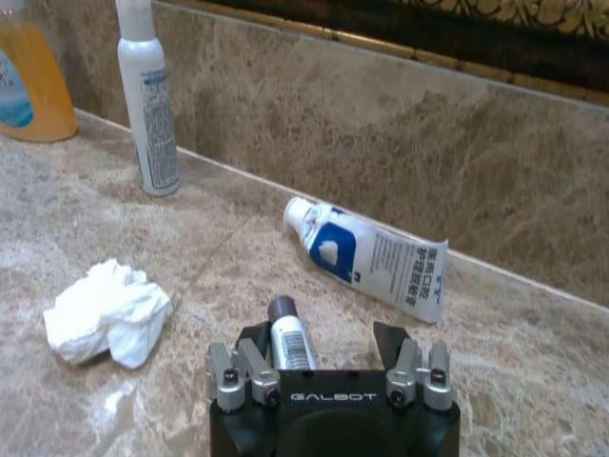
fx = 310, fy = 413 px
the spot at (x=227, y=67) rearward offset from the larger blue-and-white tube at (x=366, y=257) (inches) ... 3.2
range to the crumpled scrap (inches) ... 7.7
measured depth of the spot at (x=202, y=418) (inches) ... 7.1
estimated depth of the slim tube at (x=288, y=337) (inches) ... 7.5
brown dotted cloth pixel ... Not in this picture.
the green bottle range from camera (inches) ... Can't see any green bottle.
